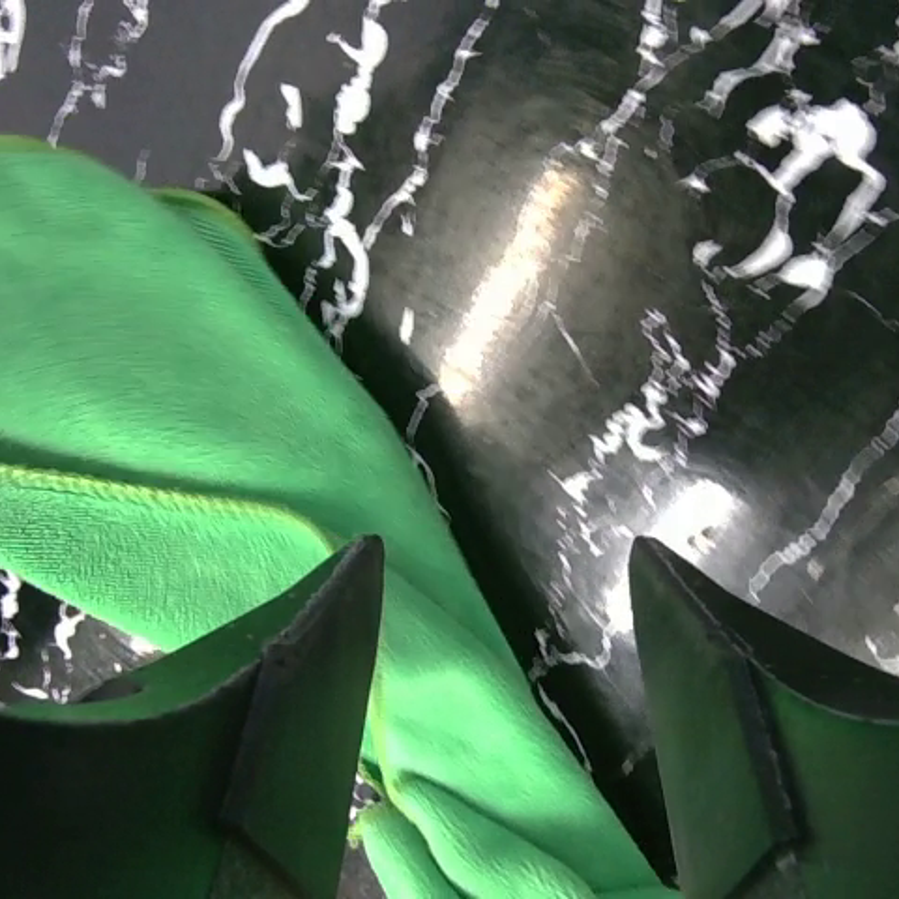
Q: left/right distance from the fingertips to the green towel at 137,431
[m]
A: Left 0.090 m
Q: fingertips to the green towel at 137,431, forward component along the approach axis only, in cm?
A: ~3.8 cm
